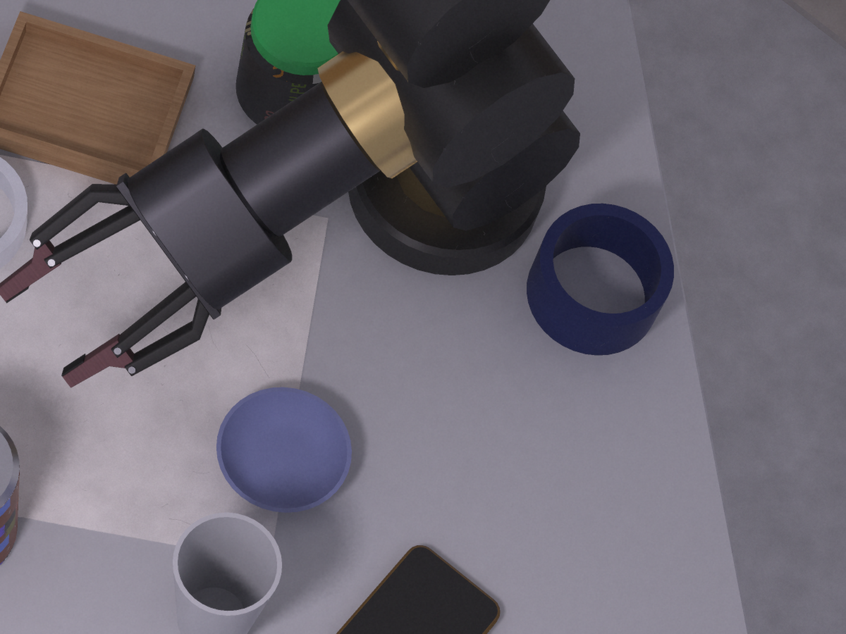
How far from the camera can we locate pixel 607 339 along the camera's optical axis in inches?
68.46

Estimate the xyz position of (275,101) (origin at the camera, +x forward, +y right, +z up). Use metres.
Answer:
(1.754, -0.102, 0.150)

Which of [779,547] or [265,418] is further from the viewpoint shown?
[779,547]

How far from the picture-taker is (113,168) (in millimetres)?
1746

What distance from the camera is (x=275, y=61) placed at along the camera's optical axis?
171.8 centimetres

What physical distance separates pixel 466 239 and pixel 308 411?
166 mm

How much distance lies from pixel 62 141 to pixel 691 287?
3.458 feet

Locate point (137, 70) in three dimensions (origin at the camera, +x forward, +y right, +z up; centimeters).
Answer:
(179.8, -20.3, 17.5)

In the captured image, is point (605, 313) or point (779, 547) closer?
point (605, 313)

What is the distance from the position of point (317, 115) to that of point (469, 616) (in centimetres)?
35.8

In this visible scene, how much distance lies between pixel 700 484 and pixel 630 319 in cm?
12.3

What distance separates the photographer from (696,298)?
2.663 metres

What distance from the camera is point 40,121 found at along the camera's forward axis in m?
1.768

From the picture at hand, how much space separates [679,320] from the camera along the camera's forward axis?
178.3 cm

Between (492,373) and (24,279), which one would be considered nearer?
(24,279)

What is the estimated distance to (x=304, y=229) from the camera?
176.7 cm

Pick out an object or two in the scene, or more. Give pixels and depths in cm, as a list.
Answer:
- tray (87, 99): 178.1 cm

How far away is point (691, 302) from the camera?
266.0cm
